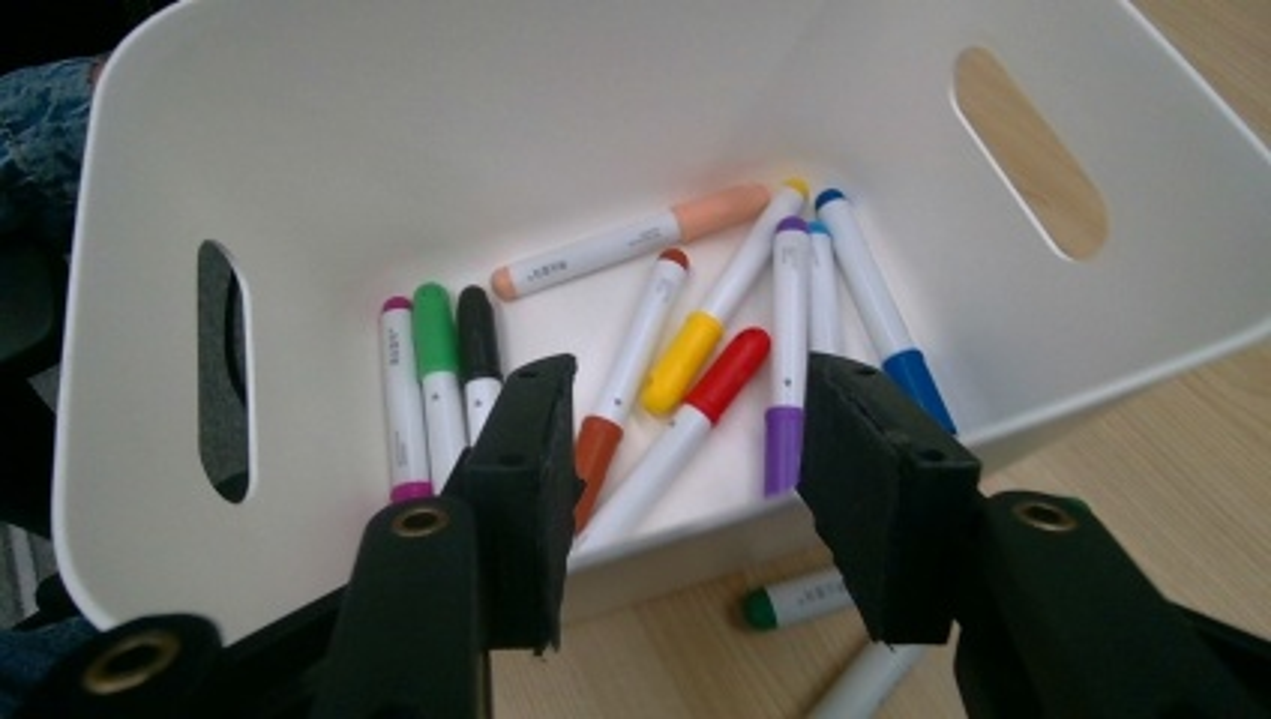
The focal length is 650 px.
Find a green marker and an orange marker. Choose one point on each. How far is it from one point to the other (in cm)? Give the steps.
Green marker: at (436, 322), depth ~ 27.5 cm
Orange marker: at (693, 217), depth ~ 29.9 cm
Difference in the image plane ~ 12.2 cm
Depth difference = 29.9 - 27.5 = 2.4 cm
Straight-line distance = sqrt(difference in the image plane**2 + depth difference**2) = sqrt(12.2**2 + 2.4**2) = 12.4 cm
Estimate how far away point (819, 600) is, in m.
0.230
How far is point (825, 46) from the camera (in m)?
0.253
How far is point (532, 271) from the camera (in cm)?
29.3
